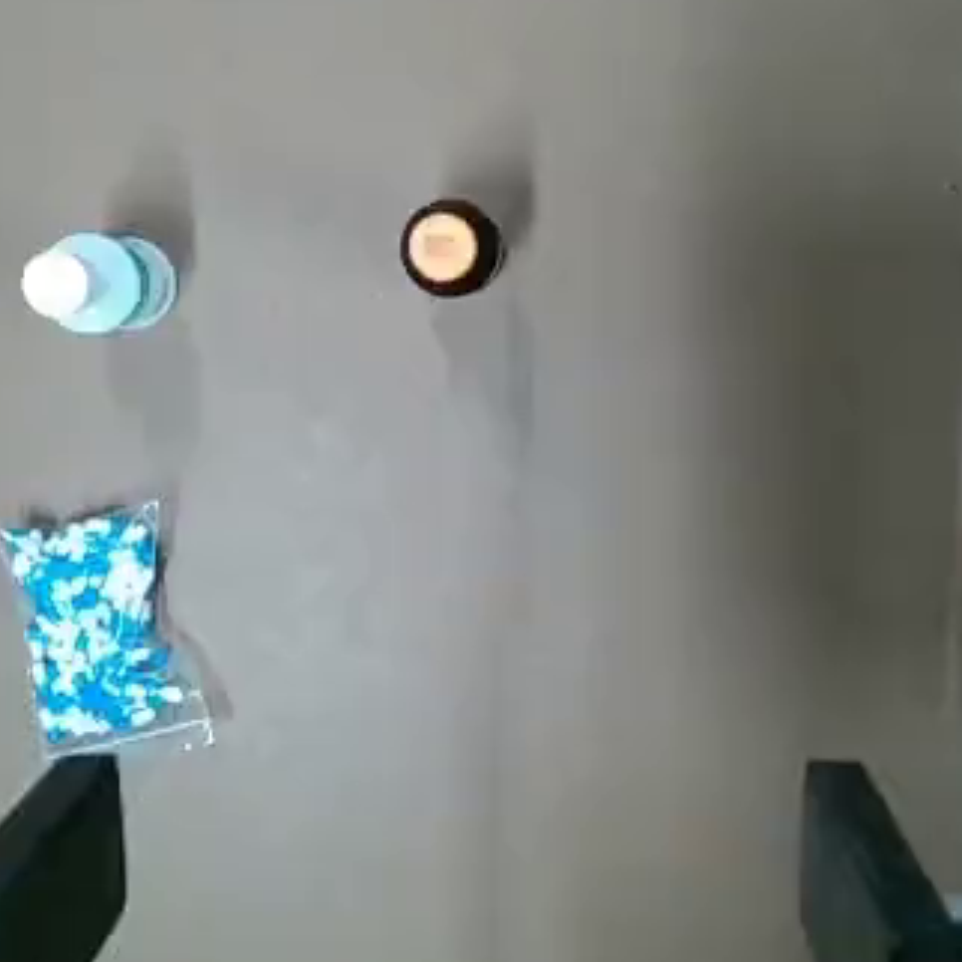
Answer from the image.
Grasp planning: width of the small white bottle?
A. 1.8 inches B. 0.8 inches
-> A
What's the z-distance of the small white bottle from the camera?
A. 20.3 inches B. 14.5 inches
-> A
